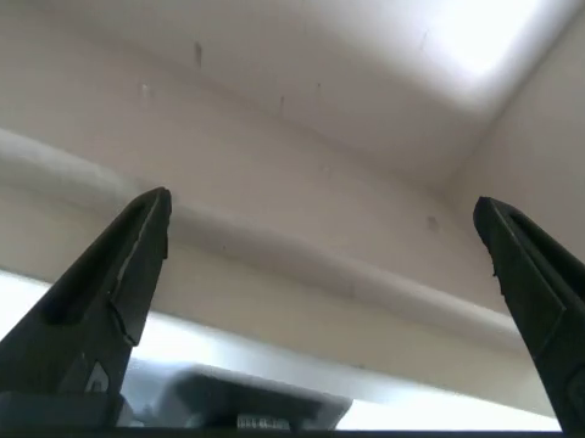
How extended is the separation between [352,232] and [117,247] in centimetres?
10.4

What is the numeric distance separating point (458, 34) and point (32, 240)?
0.239 meters

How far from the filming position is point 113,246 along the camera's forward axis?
9.6 centimetres

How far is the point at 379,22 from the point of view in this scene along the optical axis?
227 millimetres

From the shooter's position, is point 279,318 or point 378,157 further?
point 378,157

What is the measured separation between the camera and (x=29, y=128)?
0.431 ft

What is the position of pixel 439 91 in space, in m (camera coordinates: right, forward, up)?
(0.092, 0.249, 0.080)

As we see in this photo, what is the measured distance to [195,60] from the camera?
0.228m

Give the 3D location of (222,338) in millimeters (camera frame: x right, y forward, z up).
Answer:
(-21, 121, -36)

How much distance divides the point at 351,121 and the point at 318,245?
12.5 centimetres

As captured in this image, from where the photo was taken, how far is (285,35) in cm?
22.6

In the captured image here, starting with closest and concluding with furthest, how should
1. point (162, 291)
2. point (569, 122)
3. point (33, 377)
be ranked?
point (33, 377)
point (162, 291)
point (569, 122)

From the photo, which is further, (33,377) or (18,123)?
(18,123)

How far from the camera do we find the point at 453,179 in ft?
0.895

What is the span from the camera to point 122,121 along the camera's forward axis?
0.527ft

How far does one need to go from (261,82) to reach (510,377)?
0.198m

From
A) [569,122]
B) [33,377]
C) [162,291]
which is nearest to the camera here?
[33,377]

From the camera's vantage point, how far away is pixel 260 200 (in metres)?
0.162

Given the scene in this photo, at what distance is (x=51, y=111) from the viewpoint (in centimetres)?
14.4

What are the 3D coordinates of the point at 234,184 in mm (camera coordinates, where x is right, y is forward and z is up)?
(-23, 162, 14)

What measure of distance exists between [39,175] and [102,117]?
0.126ft

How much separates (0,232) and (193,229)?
56 mm
